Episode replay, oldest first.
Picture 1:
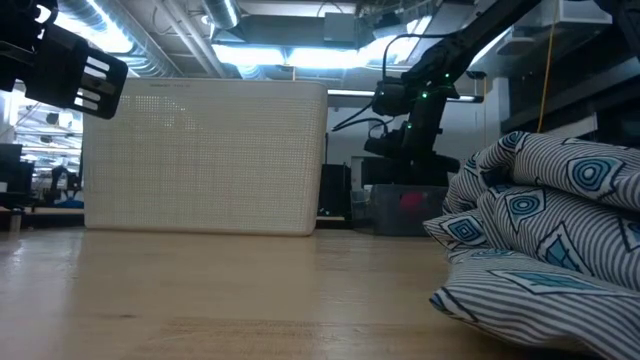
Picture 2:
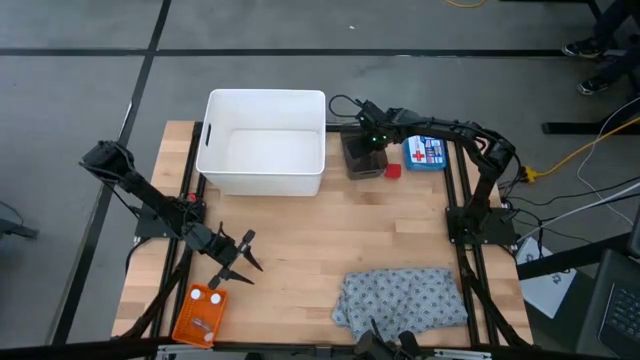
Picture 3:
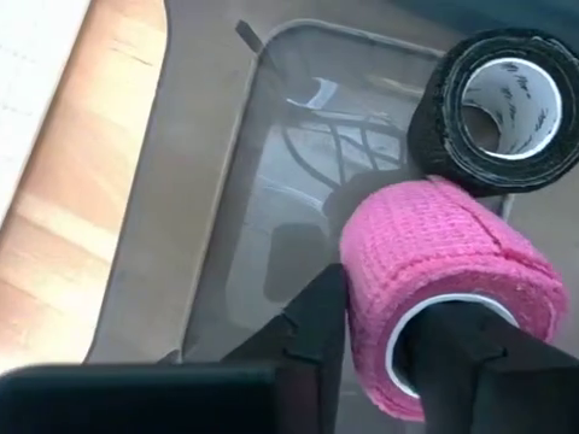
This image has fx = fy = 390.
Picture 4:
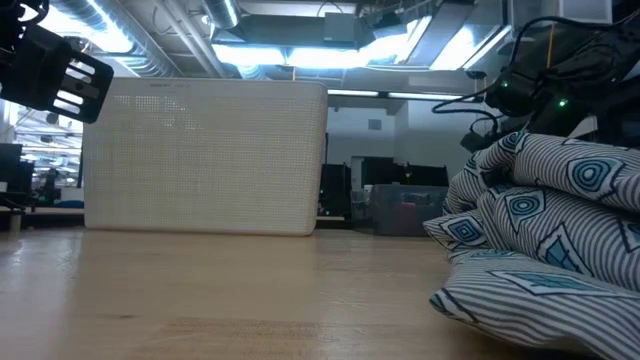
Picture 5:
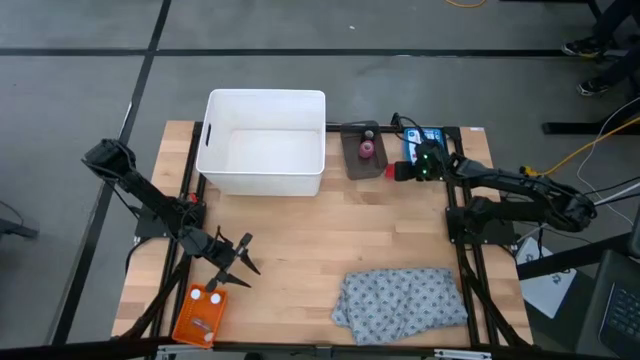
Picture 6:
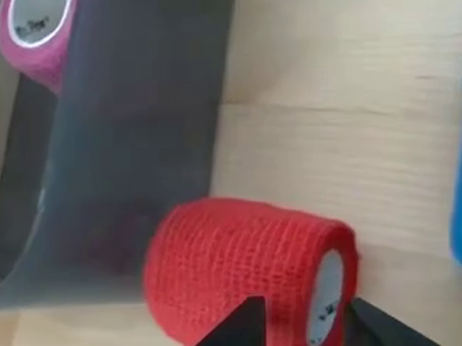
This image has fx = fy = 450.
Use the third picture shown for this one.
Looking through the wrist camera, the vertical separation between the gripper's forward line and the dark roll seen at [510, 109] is 43 mm up.
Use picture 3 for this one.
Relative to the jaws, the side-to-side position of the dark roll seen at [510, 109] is 49 mm right.
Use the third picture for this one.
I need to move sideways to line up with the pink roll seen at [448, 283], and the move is 12 mm right.
